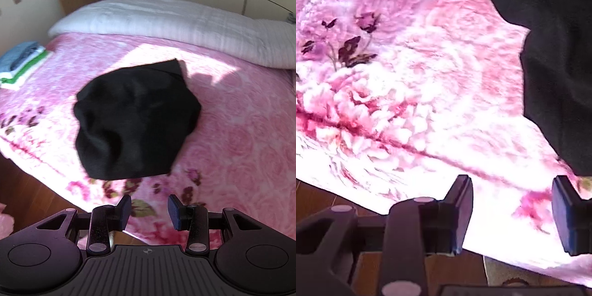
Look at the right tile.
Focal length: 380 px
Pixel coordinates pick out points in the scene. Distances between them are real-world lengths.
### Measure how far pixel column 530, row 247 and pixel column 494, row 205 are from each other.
67 millimetres.

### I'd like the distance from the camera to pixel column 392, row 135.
481 millimetres.

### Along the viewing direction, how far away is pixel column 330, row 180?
563 millimetres.

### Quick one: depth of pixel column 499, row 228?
438 millimetres.

